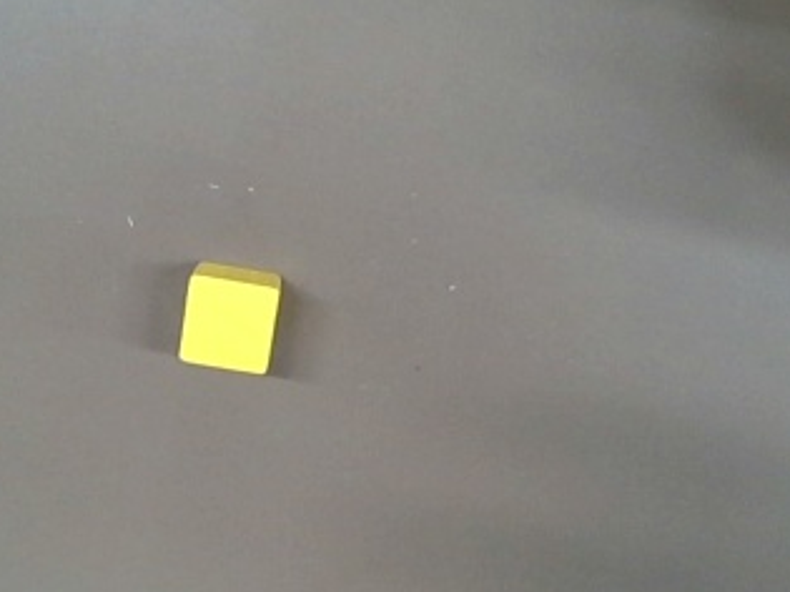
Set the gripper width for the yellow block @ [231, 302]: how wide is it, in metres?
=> Best guess: 0.049 metres.
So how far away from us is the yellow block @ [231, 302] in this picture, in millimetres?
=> I'd say 543 millimetres.
